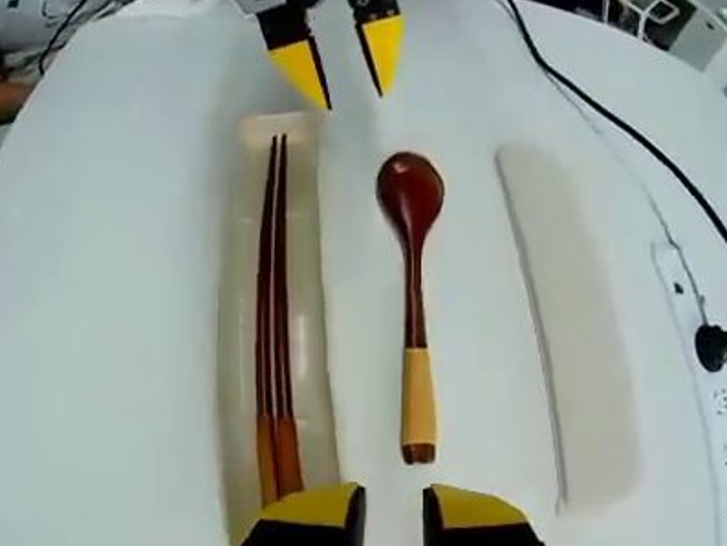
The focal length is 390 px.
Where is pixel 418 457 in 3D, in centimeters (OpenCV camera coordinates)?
(2.4, 8.2, 15.7)

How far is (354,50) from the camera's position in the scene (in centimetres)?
30.4

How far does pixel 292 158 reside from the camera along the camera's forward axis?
23.4 cm

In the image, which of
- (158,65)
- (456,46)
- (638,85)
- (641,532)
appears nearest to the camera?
(641,532)

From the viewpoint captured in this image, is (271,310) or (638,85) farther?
(638,85)

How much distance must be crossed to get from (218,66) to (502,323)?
300 millimetres

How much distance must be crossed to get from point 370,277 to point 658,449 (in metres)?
0.206

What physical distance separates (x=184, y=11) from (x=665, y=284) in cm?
54.7

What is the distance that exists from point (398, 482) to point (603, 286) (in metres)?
0.174

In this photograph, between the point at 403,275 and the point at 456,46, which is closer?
the point at 403,275

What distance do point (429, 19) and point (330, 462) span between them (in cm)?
42.1

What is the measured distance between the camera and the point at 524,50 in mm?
346

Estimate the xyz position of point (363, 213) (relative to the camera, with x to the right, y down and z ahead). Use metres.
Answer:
(0.000, -0.034, 0.220)

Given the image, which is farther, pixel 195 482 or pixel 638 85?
pixel 638 85

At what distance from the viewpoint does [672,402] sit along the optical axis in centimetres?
18.0

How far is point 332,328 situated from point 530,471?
12.3 cm

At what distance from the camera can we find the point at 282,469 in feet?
0.488

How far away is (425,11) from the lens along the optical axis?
14.22 inches

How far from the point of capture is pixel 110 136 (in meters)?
0.241

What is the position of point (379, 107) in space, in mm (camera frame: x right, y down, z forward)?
(10, -123, 267)

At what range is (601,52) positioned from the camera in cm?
39.2

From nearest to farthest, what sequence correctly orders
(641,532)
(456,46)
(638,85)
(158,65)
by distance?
1. (641,532)
2. (158,65)
3. (456,46)
4. (638,85)

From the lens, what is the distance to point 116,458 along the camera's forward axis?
0.146 m
